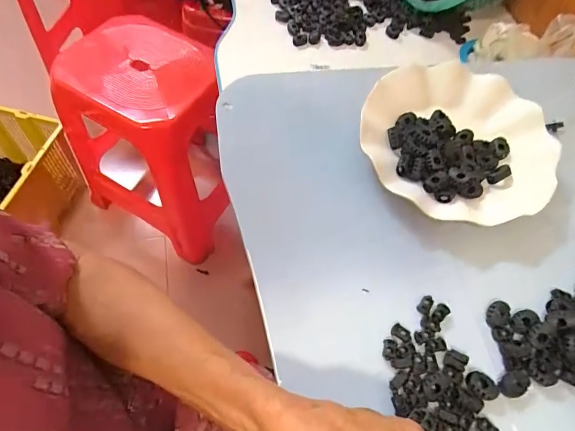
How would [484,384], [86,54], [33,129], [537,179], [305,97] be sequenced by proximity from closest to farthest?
[484,384] → [537,179] → [305,97] → [86,54] → [33,129]

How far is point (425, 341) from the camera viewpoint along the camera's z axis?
0.972ft

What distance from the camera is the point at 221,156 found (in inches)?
21.97

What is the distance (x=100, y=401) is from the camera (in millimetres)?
302

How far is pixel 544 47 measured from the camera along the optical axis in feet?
1.56

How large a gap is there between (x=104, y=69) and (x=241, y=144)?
0.47 metres

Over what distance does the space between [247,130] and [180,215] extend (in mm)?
582

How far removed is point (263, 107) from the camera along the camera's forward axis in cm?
46.6

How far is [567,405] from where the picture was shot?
281 mm

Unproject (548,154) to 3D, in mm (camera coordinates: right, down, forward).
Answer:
(245, -57, 363)

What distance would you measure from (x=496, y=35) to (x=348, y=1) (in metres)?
0.22

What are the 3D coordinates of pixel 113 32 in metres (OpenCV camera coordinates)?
(-0.365, -0.382, 0.797)

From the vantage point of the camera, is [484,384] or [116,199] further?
[116,199]

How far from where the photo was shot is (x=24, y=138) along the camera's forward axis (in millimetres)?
1119

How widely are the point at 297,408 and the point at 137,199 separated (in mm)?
905

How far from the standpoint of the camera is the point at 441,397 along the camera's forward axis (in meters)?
0.28

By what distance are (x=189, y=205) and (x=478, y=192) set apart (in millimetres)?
781

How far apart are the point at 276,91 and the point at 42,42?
1.66 m

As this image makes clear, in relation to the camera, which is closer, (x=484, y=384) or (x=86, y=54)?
(x=484, y=384)

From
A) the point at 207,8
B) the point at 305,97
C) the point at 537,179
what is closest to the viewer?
the point at 537,179

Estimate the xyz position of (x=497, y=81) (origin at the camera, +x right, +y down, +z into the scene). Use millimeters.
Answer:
(206, -131, 381)

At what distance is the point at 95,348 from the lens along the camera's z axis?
0.926ft

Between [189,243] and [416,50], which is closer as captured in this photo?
[416,50]
